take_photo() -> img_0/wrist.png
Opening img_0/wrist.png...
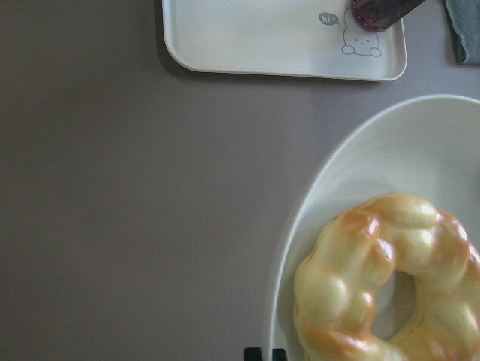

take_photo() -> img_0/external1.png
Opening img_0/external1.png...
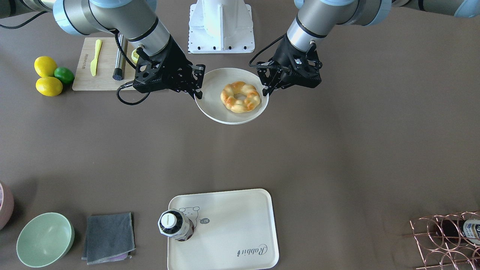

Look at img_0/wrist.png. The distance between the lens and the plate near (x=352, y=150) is 15.7 cm.
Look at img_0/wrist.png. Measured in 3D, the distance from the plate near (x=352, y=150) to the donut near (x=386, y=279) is 5.8 cm.
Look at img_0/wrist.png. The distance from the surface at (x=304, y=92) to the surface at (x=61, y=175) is 27.1 cm.
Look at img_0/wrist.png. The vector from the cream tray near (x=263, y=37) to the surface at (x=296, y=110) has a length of 9.0 cm.
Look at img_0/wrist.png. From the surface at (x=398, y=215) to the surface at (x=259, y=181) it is 22.2 cm.
